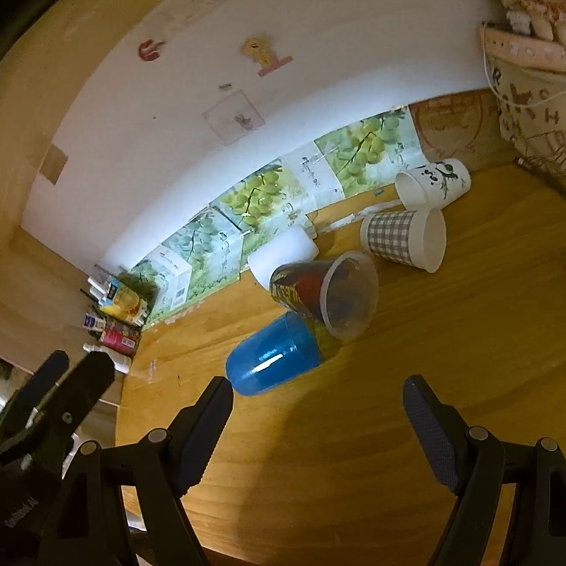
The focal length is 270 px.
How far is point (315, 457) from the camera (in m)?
0.256
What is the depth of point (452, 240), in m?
0.292
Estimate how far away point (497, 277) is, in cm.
24.6
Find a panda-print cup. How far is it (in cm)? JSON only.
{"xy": [432, 179], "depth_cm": 27.0}
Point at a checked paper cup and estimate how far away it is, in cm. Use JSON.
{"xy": [404, 240], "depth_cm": 25.7}
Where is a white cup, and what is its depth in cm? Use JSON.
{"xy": [282, 255], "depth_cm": 34.8}
